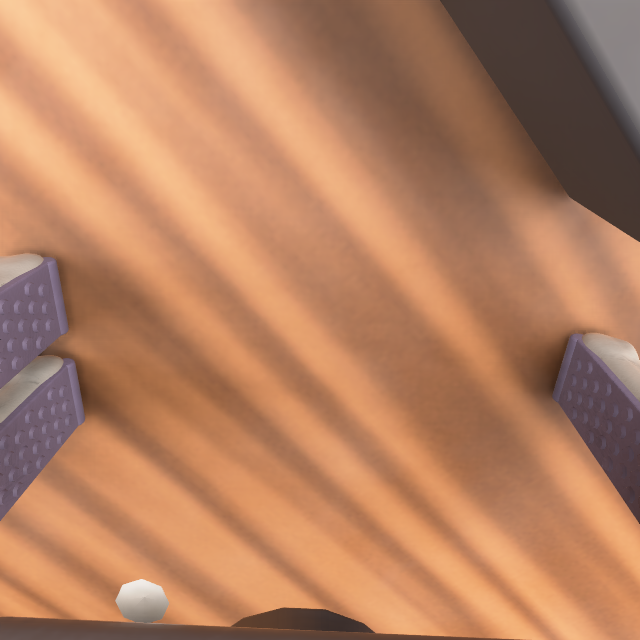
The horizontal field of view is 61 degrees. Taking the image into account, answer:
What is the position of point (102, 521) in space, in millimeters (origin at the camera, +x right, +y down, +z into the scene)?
(-63, 59, 158)

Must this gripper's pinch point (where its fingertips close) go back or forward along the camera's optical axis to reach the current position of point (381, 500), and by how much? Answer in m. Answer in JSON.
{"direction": "forward", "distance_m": 0.022}

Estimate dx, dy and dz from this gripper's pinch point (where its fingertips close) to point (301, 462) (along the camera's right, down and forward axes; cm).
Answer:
(-0.3, 3.1, 1.5)

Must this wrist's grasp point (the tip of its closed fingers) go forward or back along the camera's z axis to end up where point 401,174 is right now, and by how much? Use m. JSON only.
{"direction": "back", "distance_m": 0.020}

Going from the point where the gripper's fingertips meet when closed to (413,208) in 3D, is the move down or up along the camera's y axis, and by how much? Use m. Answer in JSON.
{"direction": "up", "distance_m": 0.031}

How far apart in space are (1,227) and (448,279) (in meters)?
0.10

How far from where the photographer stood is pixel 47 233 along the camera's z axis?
0.388 ft

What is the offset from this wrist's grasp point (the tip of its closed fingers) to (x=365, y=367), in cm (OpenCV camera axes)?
(1.3, 0.4, 0.1)

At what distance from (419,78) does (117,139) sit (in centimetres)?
6.1

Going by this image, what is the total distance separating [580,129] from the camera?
0.07 metres

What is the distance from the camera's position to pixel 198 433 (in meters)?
0.14

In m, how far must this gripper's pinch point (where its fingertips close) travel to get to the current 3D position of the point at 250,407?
0.02

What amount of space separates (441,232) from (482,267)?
0.51 inches

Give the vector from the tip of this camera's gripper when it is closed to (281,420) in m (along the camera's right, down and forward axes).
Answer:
(-0.008, 0.018, 0.009)

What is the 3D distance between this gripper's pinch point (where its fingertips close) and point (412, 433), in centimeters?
3.6

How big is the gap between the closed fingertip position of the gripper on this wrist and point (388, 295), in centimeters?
2.3

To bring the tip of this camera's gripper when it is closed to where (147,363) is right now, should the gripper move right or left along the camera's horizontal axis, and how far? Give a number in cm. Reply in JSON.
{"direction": "left", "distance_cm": 4.1}

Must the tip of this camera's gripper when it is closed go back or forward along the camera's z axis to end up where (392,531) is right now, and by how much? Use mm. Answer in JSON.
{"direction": "forward", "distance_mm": 27}

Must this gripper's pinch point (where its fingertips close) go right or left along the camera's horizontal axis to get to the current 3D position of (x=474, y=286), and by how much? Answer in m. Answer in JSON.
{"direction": "right", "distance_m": 0.037}

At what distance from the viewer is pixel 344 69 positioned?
0.339ft
